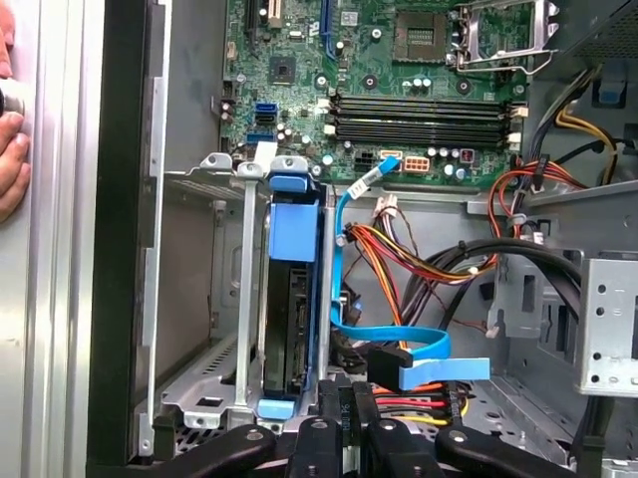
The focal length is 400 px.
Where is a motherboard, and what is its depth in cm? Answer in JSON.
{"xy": [353, 84], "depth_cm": 32.1}
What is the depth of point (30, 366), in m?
0.356
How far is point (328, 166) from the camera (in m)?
0.322
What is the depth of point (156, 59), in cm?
17.5
